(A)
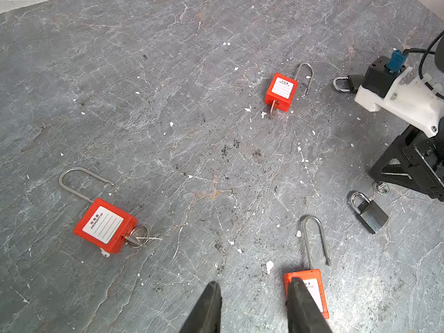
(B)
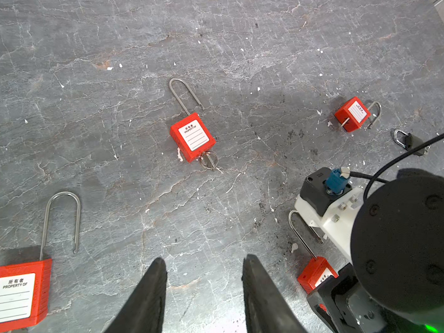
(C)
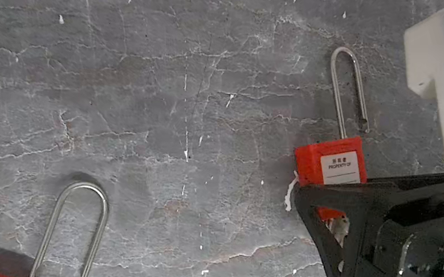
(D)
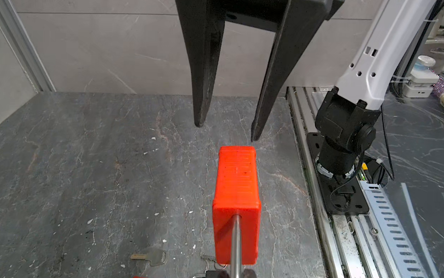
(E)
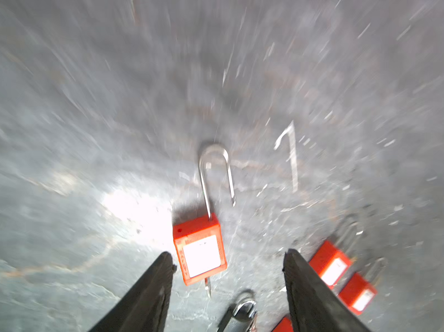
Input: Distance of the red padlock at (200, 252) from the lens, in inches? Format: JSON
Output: {"estimate_in": 6.3}
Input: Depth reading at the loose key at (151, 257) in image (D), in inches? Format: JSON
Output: {"estimate_in": 13.5}
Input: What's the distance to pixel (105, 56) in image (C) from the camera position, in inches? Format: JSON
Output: {"estimate_in": 8.8}
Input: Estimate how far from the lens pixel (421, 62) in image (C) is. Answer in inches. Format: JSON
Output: {"estimate_in": 6.8}
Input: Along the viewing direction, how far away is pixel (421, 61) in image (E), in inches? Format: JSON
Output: {"estimate_in": 7.9}
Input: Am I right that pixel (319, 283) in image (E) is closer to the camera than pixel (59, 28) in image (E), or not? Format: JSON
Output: {"estimate": true}
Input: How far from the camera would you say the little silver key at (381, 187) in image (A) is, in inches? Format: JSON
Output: {"estimate_in": 12.0}
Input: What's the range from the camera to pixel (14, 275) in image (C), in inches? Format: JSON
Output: {"estimate_in": 7.5}
